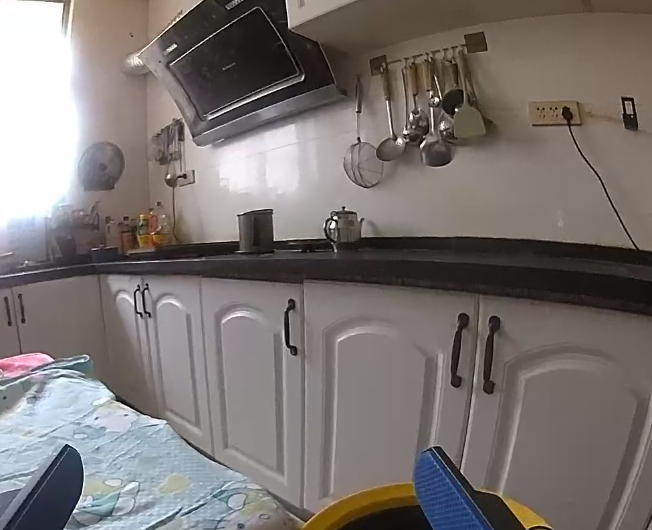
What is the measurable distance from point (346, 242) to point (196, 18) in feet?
3.582

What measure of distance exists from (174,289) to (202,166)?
100.1 cm

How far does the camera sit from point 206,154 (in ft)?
6.546

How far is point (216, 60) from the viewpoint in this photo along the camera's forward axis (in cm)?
154.5

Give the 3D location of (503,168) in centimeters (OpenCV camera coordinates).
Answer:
(52.8, -29.9, 111.6)

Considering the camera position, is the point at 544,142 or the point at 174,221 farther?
the point at 174,221

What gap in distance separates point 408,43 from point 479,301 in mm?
1027

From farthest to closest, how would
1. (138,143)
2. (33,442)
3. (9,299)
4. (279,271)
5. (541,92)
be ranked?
(138,143) > (9,299) > (541,92) > (279,271) > (33,442)

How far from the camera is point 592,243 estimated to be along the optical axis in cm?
96.1

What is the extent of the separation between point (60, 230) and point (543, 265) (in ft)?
7.280

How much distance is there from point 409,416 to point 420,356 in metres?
0.122

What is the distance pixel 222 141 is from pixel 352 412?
1525mm

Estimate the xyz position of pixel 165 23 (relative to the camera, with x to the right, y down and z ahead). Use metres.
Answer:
(-0.944, -1.654, 2.237)

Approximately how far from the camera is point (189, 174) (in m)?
2.114

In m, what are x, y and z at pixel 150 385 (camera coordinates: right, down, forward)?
(-0.674, 0.458, 1.435)

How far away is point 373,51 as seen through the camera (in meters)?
1.347

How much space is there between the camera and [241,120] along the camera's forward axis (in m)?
1.695

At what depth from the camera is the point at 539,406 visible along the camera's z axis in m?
0.571

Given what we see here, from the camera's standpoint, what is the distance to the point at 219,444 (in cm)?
115.8

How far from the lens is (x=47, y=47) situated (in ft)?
6.273

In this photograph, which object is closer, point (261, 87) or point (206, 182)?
point (261, 87)

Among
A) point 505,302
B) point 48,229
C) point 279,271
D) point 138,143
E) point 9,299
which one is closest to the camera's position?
point 505,302

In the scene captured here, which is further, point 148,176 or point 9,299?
point 148,176
